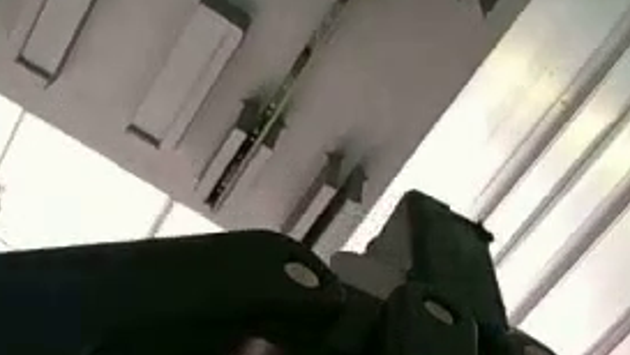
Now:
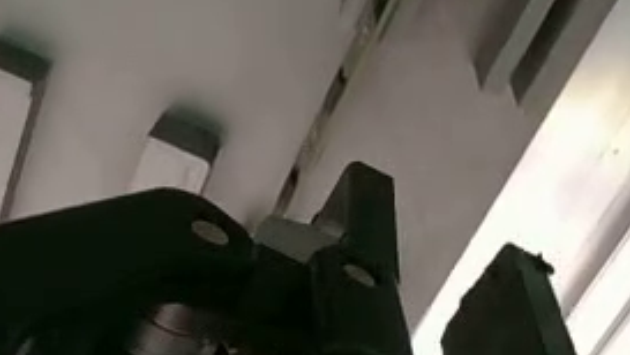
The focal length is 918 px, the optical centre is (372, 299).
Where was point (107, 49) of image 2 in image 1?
out of view
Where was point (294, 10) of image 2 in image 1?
out of view
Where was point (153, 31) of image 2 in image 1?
out of view
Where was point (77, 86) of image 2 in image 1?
out of view
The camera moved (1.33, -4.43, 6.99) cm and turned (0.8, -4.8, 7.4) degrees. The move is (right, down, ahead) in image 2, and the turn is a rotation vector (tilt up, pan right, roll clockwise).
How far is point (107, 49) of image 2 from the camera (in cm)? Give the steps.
Same point in image 1: out of view, so can't triangulate
Estimated depth: about 22.9 cm
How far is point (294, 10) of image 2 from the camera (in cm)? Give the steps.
Same point in image 1: out of view, so can't triangulate
Estimated depth: about 22.2 cm
